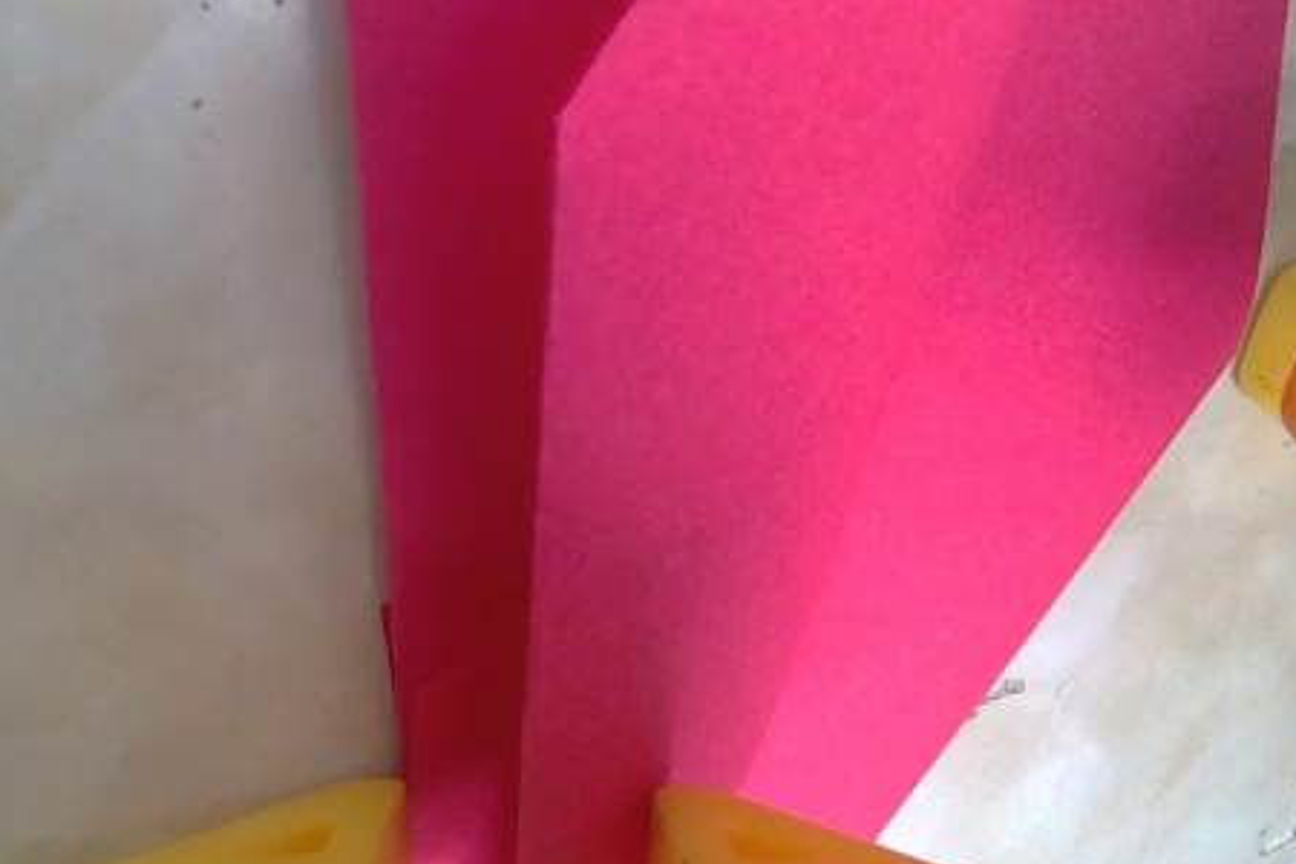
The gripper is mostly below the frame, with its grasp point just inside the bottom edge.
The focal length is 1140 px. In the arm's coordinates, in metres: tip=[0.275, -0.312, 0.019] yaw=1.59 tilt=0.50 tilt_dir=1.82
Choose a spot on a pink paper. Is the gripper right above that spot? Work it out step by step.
Pink paper: pixel (894, 110)
Where the gripper would land: (516, 813)
Error right in the image ≈ 0.035 m
Error up in the image ≈ 0.057 m
Image right, in the arm's axes = (cos(yaw), sin(yaw)) = (cos(1.59), sin(1.59)) = (-0.019, 1.000)
Image up, in the arm's axes = (-sin(yaw), cos(yaw)) = (-1.000, -0.019)
Move = error right · image right + error up · image up = 0.035 · (-0.019, 1.000) + 0.057 · (-1.000, -0.019) = (-0.058, 0.034) m
Target = tip + move = (0.275, -0.312) + (-0.058, 0.034) = (0.217, -0.278) m
Length of the move = √((-0.058)² + 0.034²) = 0.067 m
Lined up (within 0.02 m)? 0.067 ≥ 0.02, so no
